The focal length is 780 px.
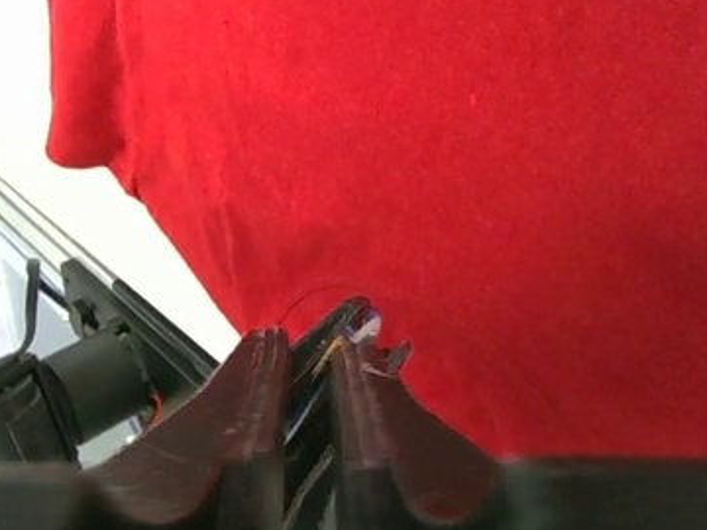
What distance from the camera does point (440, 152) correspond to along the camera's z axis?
26.7cm

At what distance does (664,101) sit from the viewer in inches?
7.99

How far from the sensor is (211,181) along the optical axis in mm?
377

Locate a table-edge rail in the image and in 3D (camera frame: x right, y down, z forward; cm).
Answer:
(26,232), at (-27.2, -2.7, 63.0)

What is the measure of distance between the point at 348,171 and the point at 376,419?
21.6 centimetres

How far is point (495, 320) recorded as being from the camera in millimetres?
280

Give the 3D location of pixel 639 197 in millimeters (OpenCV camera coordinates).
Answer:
(80, -19, 220)

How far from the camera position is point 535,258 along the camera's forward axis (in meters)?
0.256

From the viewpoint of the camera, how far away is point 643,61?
0.203 meters

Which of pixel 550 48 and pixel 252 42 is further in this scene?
pixel 252 42

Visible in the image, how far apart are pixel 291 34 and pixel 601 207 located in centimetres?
13.8

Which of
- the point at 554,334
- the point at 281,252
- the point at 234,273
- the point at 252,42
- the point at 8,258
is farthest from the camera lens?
the point at 8,258

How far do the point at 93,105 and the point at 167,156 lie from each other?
60 mm

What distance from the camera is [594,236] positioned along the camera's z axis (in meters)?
0.237

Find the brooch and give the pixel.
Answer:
(362,326)

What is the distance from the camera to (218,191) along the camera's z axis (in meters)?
0.375

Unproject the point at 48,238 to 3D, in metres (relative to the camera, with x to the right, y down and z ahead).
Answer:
(-0.240, -0.021, 0.595)

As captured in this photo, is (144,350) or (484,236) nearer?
(484,236)

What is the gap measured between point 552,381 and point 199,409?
196 mm
